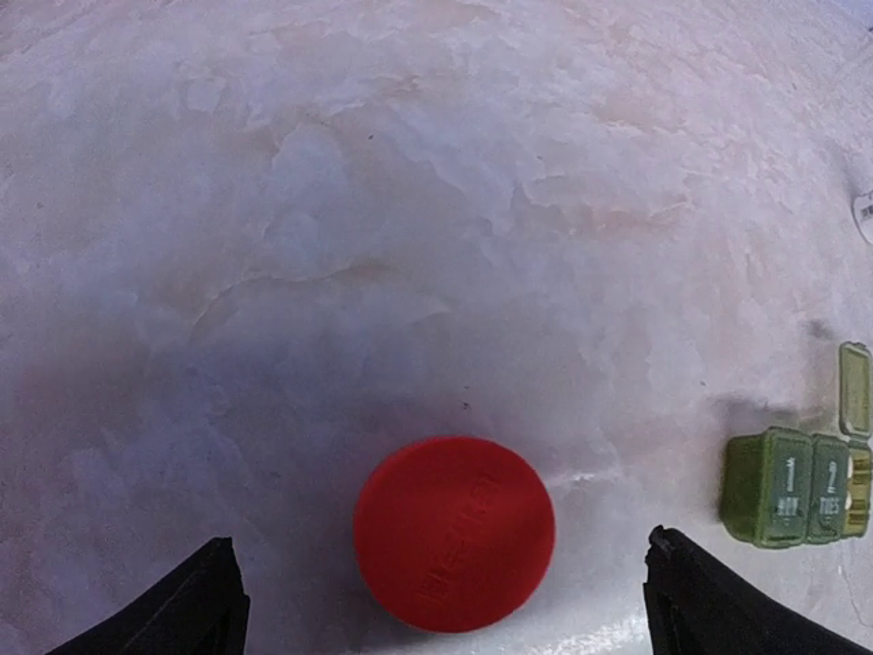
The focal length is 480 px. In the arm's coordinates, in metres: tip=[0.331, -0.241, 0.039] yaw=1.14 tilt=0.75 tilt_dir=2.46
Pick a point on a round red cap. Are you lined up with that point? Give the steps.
Round red cap: at (453, 515)
Spot straight below the gripper: (432, 556)
Gap right in the image ≈ 0.005 m
Gap up in the image ≈ 0.010 m
Image right, in the arm's axes = (cos(yaw), sin(yaw)) = (cos(1.14), sin(1.14)) = (0.418, 0.909)
Image up, in the arm's axes = (-sin(yaw), cos(yaw)) = (-0.909, 0.418)
Move = gap right × image right + gap up × image up = 0.005 × (0.418, 0.909) + 0.010 × (-0.909, 0.418) = (-0.007, 0.009) m
Goal = tip + move = (0.331, -0.241) + (-0.007, 0.009) = (0.324, -0.232) m
Distance to move = √((-0.007)² + 0.009²) = 0.011 m
Lined up (within 0.02 m)? 0.011 < 0.02, so yes
